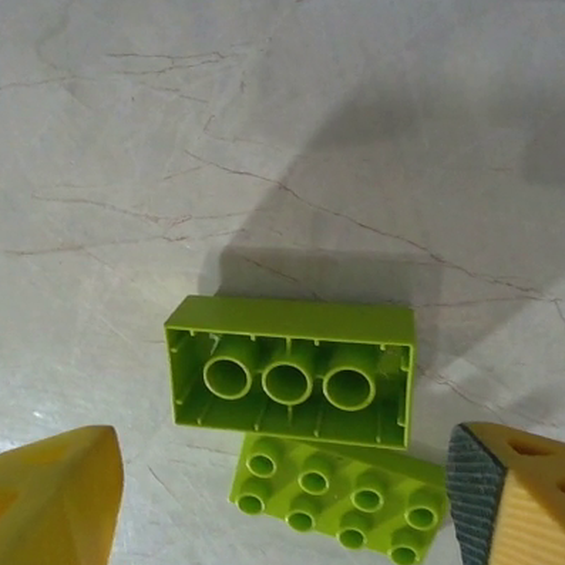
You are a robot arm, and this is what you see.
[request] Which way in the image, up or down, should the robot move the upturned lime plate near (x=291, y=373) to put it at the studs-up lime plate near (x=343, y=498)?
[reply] down
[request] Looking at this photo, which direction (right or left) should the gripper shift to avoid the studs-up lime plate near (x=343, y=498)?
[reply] left
